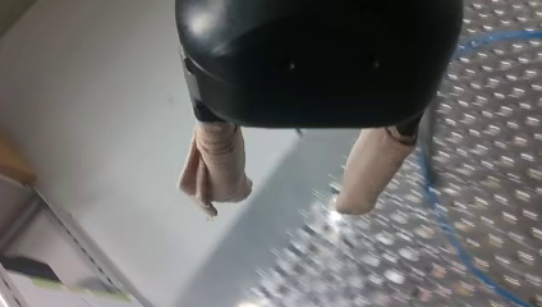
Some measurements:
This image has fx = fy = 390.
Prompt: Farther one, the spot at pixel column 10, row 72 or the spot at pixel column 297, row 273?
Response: the spot at pixel column 10, row 72

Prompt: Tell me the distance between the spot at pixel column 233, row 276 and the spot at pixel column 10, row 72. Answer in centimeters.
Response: 186.5 centimetres

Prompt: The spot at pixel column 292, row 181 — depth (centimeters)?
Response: 33.7 centimetres

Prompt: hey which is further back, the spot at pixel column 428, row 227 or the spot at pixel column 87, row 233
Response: the spot at pixel column 87, row 233

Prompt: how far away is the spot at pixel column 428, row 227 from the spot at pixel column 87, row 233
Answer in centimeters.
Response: 117.7 centimetres

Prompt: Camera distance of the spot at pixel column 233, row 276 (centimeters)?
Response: 31.5 centimetres

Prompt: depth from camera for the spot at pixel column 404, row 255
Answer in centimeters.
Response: 28.5 centimetres

